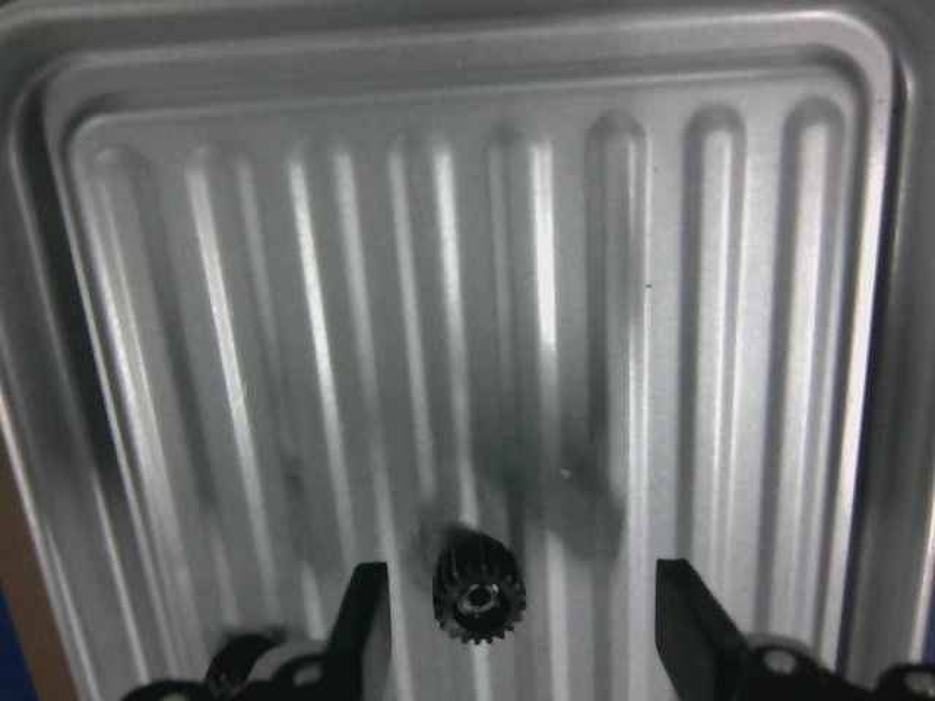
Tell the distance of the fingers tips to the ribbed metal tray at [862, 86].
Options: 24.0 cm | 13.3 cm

13.3 cm

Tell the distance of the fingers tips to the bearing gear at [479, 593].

1.0 cm

